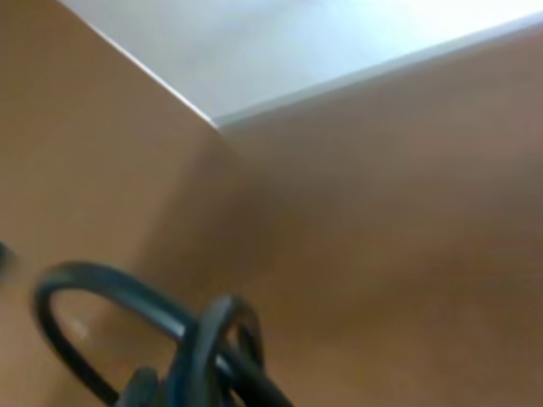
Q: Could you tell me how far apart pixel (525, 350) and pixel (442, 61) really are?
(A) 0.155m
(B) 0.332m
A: B
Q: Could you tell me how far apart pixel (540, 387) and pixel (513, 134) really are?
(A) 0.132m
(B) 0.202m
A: B
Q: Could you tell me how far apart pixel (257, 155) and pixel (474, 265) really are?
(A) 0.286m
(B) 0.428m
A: B
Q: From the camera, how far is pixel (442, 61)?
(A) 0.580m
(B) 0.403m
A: A
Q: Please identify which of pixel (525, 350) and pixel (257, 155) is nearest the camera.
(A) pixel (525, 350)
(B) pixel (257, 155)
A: A
